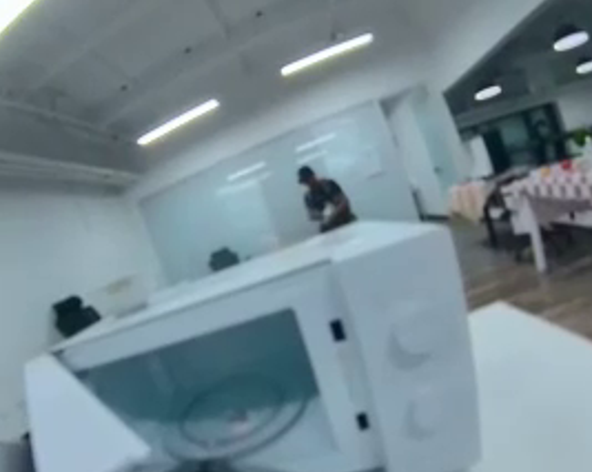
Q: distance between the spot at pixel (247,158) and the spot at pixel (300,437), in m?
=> 5.286 m
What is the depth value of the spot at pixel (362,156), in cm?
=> 533.9 cm
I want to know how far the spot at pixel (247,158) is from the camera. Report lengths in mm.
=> 5377 mm
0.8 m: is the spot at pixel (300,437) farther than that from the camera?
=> Nope
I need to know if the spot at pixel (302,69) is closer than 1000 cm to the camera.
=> Yep
